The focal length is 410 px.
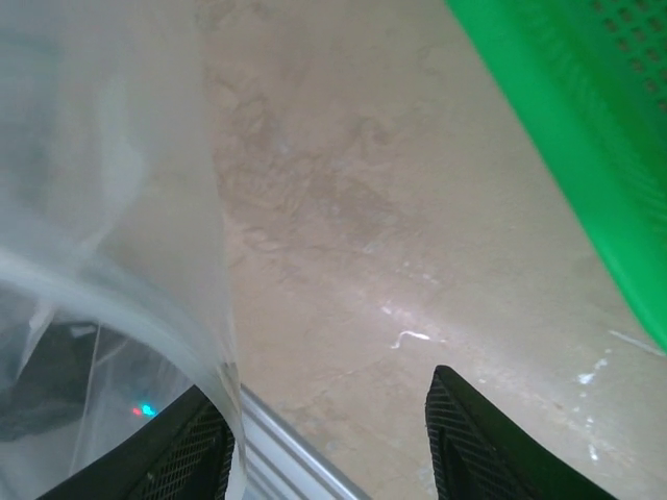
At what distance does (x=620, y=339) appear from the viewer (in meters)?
0.217

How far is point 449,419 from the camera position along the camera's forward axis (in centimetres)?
8.5

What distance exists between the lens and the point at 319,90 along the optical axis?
292 millimetres

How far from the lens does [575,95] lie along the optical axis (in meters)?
0.142

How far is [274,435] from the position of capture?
1.194 ft

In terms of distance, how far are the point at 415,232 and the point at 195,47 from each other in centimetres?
24.8

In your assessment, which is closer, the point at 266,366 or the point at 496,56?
the point at 496,56

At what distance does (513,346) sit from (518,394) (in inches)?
1.19

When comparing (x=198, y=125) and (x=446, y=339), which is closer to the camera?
(x=446, y=339)

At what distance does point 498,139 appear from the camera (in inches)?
9.24

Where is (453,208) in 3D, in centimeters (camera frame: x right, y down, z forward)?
(7.6, -2.4, 25.4)

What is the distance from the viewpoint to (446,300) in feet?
0.867

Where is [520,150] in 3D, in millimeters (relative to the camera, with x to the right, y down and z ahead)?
(107, -55, 230)

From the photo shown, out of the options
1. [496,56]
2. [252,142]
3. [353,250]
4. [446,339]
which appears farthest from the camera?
[252,142]

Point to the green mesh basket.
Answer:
(584, 125)

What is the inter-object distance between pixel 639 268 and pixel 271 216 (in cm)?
25.1

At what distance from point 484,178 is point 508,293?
7.0 cm

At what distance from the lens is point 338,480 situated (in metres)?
0.333
